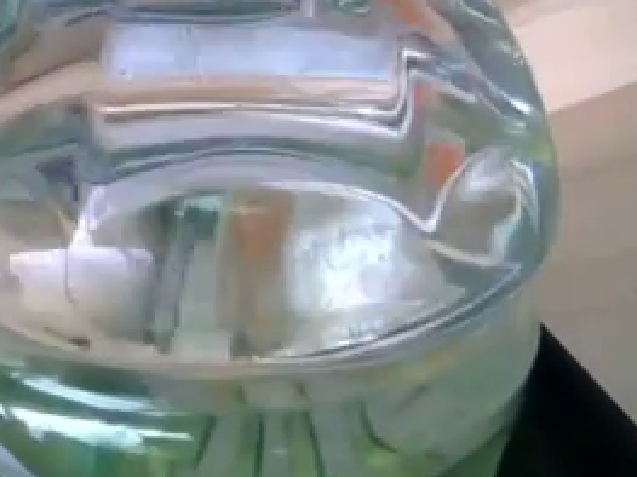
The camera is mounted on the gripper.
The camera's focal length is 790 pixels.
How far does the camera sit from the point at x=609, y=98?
66.5 cm
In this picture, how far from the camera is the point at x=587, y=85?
67.5 cm
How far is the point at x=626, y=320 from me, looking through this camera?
42.2 cm
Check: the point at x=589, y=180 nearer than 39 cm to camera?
no
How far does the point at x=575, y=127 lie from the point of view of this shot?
65.2 cm
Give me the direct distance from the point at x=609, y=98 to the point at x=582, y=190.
13.5 cm
